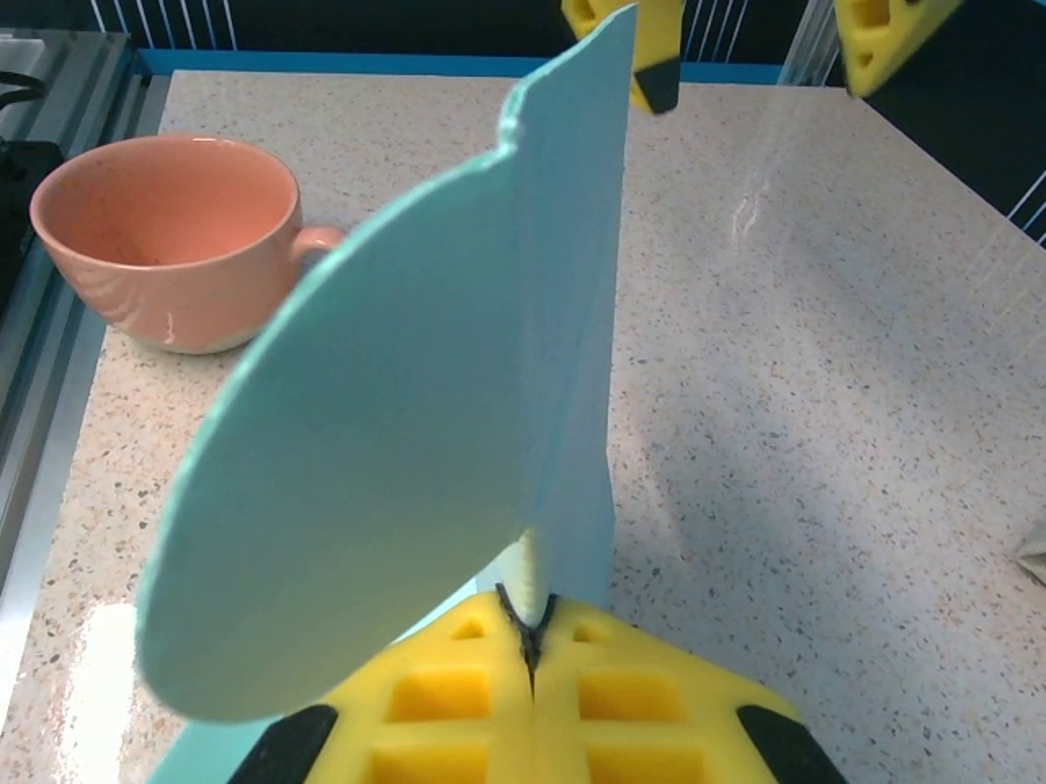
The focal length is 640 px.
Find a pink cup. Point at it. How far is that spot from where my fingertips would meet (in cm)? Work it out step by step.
Where the fingertips would meet: pixel (534, 636), depth ≈ 9.3 cm
Pink cup: pixel (164, 229), depth ≈ 35.6 cm
Ahead = object depth − fingertip depth = 35.6 − 9.3 = 26.3 cm
Right of the fingertips ≈ -20.4 cm
Down from the fingertips ≈ -13.0 cm
Total distance = √(ahead² + right² + down²) = √(26.3² + (-20.4)² + (-13.0)²) = 35.7 cm
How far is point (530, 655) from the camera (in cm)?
7.3
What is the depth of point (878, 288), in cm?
46.5
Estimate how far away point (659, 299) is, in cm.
42.5
